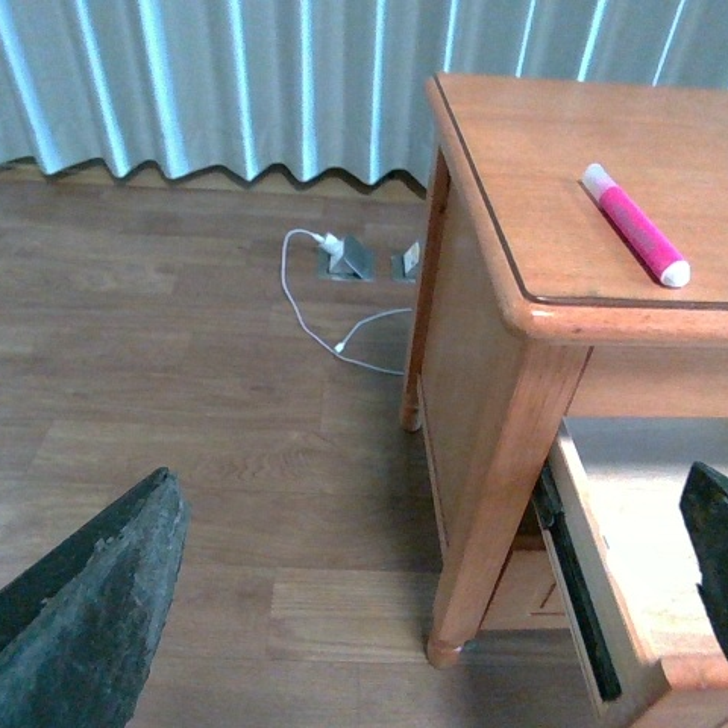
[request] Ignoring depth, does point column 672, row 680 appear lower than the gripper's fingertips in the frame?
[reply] yes
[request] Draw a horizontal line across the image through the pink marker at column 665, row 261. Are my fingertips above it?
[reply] no
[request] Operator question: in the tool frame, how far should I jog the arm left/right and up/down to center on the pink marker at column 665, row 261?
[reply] 161 millimetres right / 47 millimetres down
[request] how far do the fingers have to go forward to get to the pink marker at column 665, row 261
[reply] 249 millimetres
